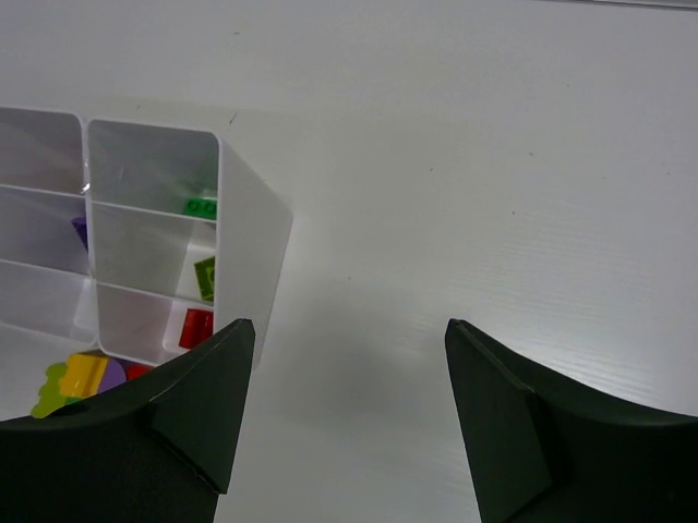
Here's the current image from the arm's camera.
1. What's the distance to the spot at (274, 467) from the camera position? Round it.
33 centimeters
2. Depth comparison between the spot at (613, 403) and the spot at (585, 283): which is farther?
the spot at (585, 283)
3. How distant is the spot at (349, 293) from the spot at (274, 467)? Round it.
15 centimeters
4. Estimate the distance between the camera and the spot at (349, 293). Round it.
34 centimeters
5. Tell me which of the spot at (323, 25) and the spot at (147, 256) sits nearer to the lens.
the spot at (147, 256)
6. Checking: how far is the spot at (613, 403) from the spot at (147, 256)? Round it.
32 centimeters
